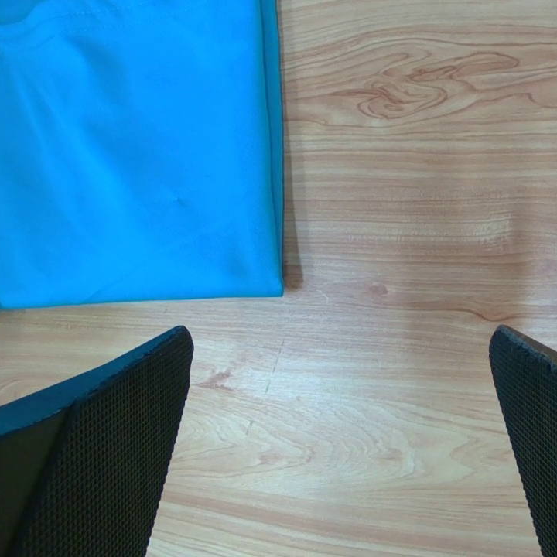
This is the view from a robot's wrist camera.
gripper approach offset of the teal-blue cloth seen at 116,103 (mm): 181
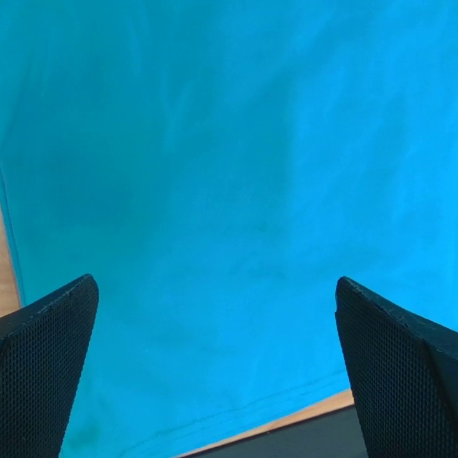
gripper approach offset of the teal cloth seen at 252,148 (mm): 117
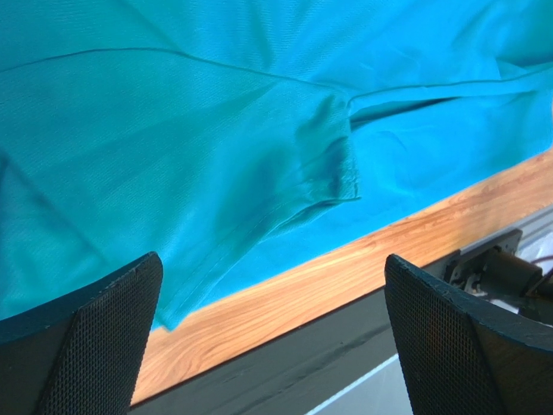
gripper approach offset of the teal cloth seen at 211,129 (mm): 84
